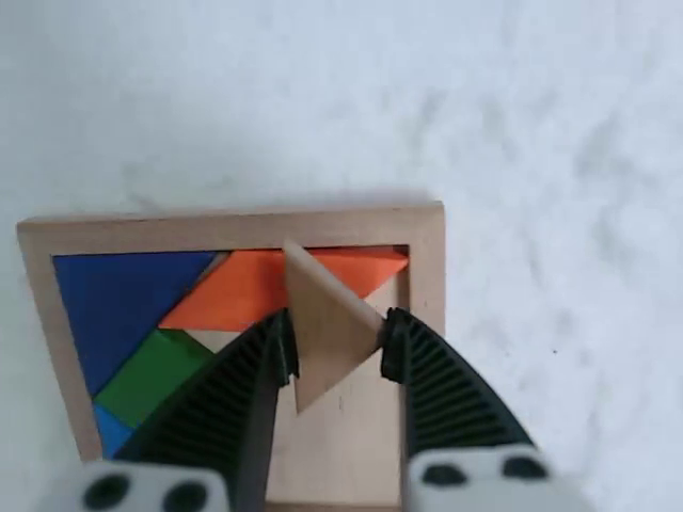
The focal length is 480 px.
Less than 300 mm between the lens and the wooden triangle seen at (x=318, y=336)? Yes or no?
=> yes
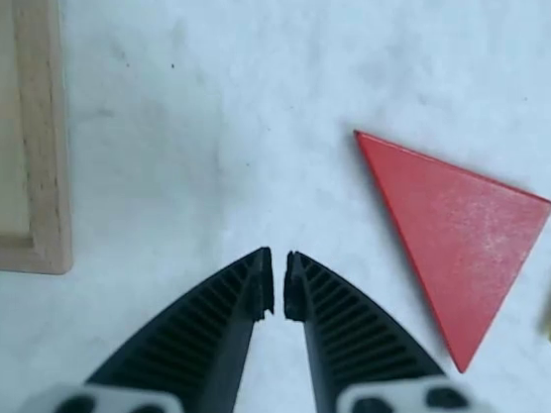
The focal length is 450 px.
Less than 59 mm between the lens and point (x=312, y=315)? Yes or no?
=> no
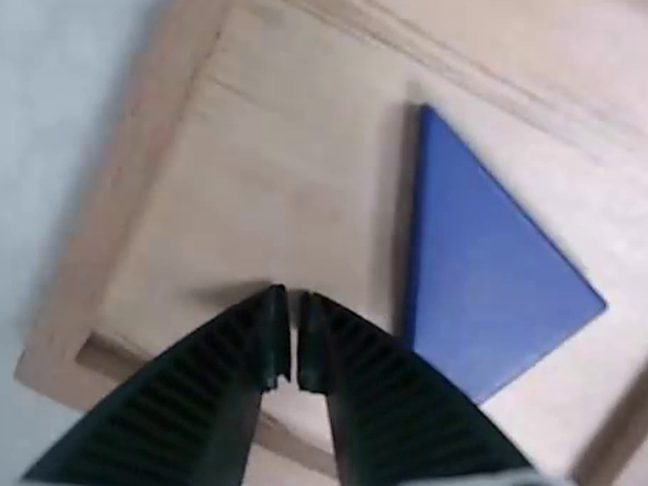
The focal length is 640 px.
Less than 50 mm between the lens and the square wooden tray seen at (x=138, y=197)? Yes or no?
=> no
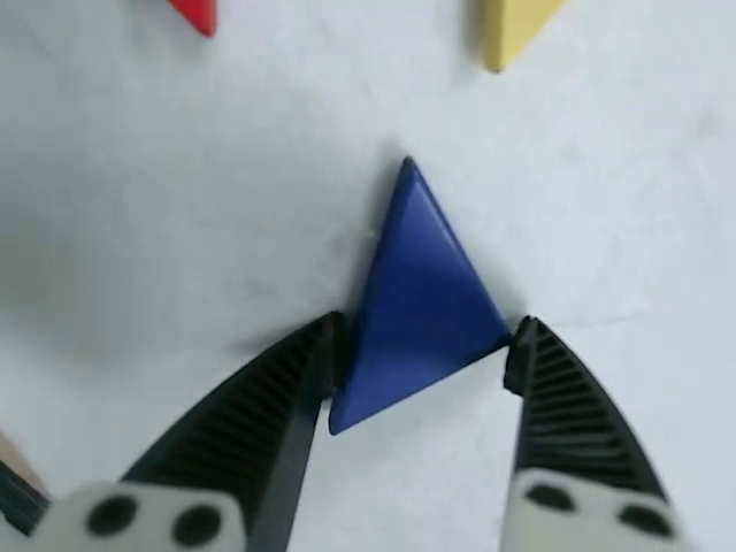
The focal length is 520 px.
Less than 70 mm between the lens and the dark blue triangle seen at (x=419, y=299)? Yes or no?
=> no
